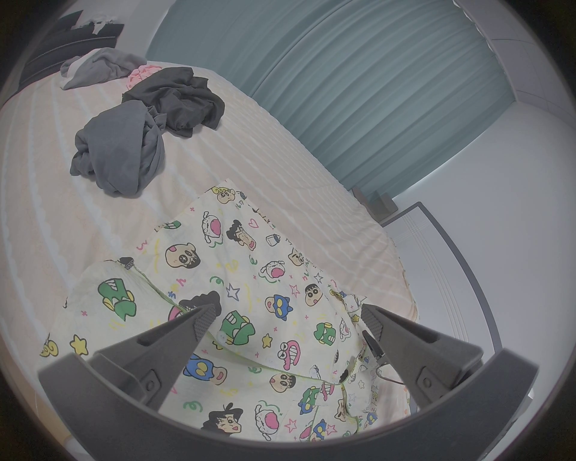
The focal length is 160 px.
Out of point x=388, y=109 and point x=234, y=178, which one is the farther away?
=> Point x=388, y=109.
Not the pixel distance, the real one: how far is point x=388, y=109 from point x=278, y=269?
=> 1549 millimetres.
Which is the closer of the two, point x=328, y=344 or point x=328, y=260?
=> Point x=328, y=344.
